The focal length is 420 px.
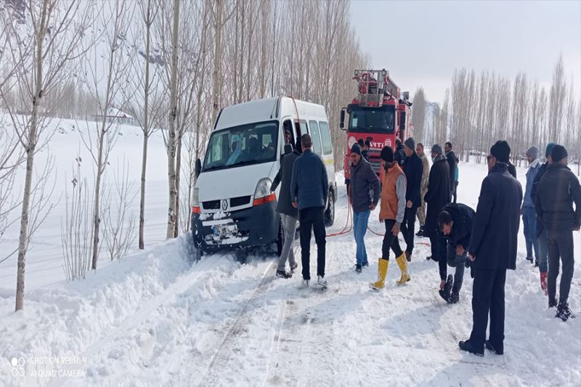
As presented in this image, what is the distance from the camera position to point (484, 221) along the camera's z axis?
430cm

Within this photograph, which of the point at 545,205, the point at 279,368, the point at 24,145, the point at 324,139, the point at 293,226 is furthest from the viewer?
the point at 324,139

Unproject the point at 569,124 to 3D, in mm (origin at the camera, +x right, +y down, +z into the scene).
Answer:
(34254, -8463, 52125)

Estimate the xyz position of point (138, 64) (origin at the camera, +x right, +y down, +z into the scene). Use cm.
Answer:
(-321, -272, 898)

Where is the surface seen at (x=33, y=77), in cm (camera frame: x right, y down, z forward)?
(-285, -129, 471)

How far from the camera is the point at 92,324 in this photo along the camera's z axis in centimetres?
436

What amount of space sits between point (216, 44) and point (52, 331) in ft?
28.1

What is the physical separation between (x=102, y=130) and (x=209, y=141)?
197cm

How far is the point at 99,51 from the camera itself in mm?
8523

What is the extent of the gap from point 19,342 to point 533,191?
6.88m

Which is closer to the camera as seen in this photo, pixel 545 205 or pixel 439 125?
pixel 545 205

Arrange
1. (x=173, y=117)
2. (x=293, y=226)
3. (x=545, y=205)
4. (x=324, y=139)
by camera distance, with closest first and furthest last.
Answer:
(x=545, y=205) < (x=293, y=226) < (x=173, y=117) < (x=324, y=139)

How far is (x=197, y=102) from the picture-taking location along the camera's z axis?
11.1 meters

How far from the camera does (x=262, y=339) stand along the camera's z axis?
14.7 feet

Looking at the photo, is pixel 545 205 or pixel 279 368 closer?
pixel 279 368

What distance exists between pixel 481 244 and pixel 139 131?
6693 centimetres

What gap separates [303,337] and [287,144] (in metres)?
4.11

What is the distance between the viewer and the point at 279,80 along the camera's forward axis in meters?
20.8

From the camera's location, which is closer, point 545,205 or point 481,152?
point 545,205

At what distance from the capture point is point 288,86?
2225 cm

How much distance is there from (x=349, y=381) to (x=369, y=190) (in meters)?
3.52

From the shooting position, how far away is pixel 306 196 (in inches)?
239

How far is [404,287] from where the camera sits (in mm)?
6258
